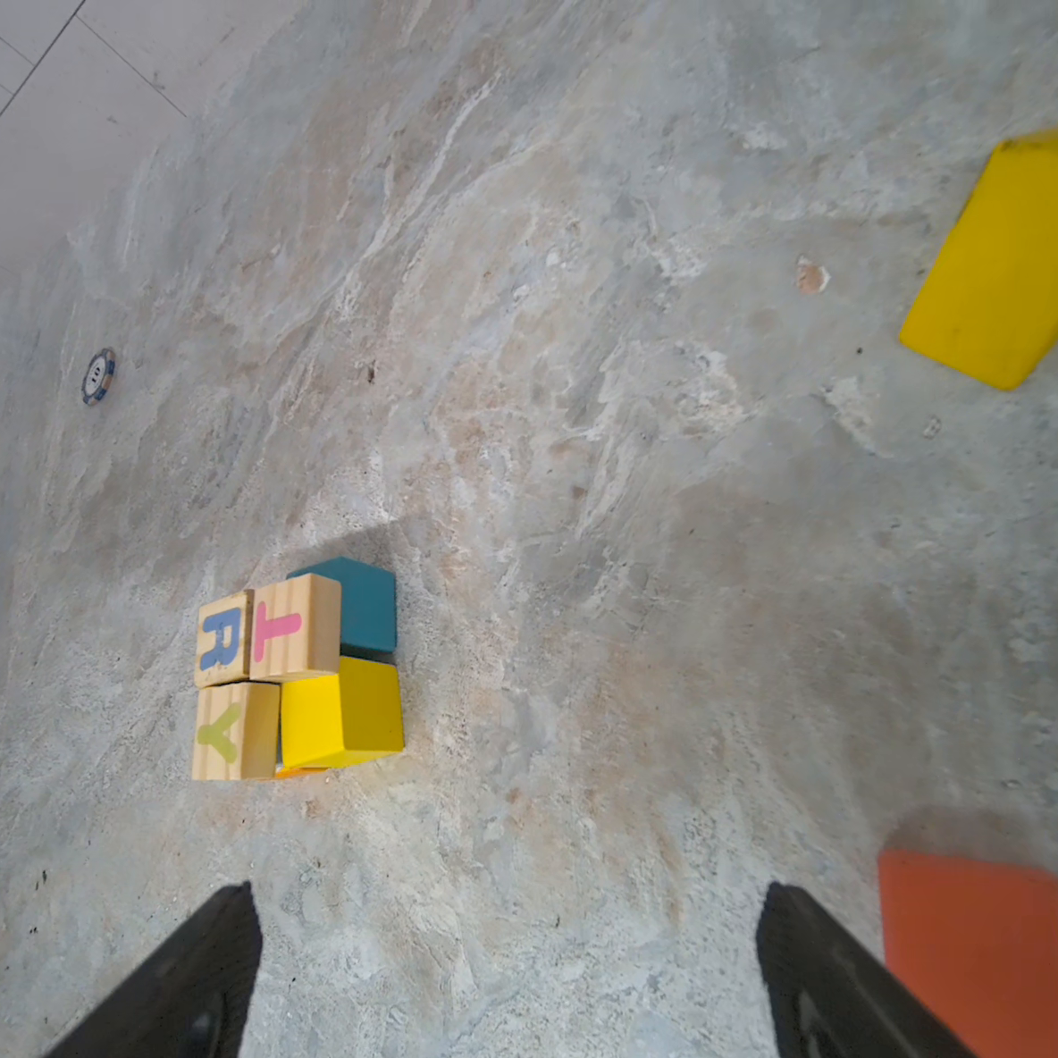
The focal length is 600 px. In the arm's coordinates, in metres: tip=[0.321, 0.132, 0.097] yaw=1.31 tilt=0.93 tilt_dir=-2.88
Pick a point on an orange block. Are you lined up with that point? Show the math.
Orange block: at (978, 957)
Spot straight below the gripper: (673, 863)
Error right in the image ~ 0.063 m
Error up in the image ~ -0.010 m
Image right, in the arm's axes = (cos(yaw), sin(yaw)) = (cos(1.31), sin(1.31)) = (0.258, 0.966)
Image up, in the arm's axes = (-sin(yaw), cos(yaw)) = (-0.966, 0.258)
Move = error right * image right + error up * image up = 0.063 * (0.258, 0.966) + (-0.010) * (-0.966, 0.258) = (0.026, 0.058) m
New position = tip + move = (0.321, 0.132) + (0.026, 0.058) = (0.347, 0.190) m
Distance to move = sqrt(0.026**2 + 0.058**2) = 0.064 m
Lined up (within 0.02 m)? 0.064 >= 0.02, so no
